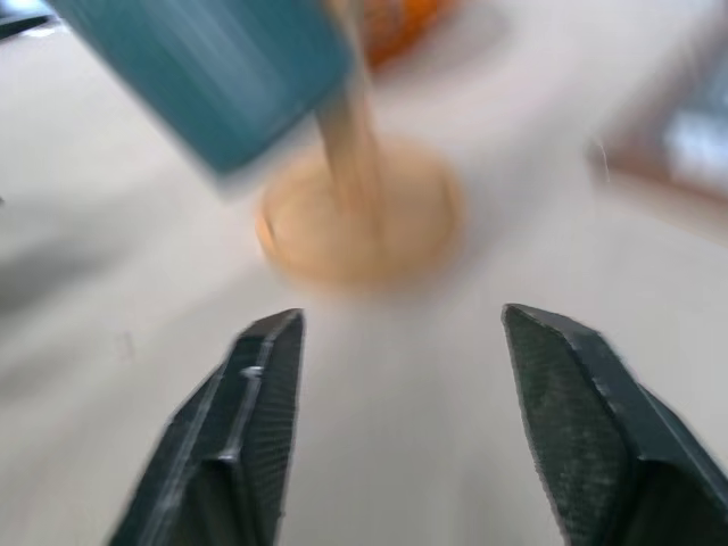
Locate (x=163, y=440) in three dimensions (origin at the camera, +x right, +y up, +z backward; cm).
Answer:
(-2.7, -2.3, -6.2)

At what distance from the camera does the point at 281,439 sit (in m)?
0.077

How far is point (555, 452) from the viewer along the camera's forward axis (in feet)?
0.250

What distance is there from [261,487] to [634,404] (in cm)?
5.5

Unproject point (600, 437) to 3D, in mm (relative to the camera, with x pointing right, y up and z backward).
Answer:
(34, -23, -63)

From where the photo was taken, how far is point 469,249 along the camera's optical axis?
0.199m

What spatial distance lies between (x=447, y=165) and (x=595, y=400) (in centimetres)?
18.4

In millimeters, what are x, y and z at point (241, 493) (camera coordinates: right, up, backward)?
(-16, -30, -61)

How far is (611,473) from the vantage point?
6.1 cm

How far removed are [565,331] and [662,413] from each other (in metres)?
0.019

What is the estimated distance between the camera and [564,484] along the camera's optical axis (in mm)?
72

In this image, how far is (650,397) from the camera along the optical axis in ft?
0.213

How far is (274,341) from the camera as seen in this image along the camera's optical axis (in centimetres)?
7.7

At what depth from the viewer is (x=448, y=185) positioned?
22.2 centimetres

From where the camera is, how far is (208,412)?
0.212 feet

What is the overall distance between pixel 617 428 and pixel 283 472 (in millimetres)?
52

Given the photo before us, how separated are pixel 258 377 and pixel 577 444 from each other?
0.051m
